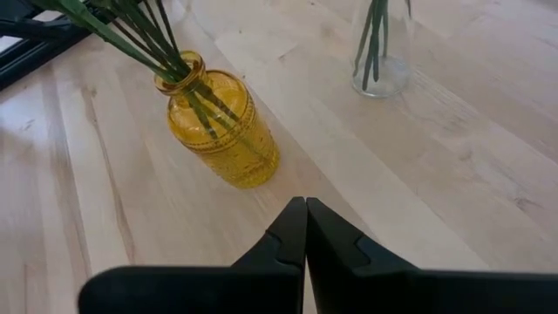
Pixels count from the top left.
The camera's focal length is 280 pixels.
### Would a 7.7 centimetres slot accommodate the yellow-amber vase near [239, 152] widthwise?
yes

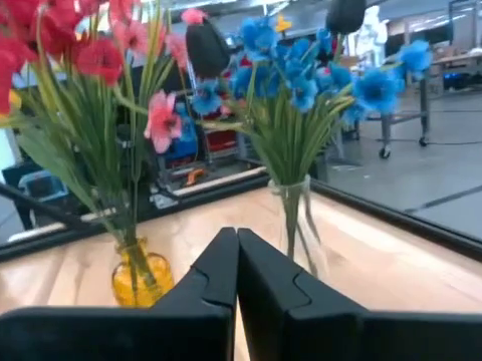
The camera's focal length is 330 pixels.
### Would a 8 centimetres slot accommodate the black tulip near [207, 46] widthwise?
yes

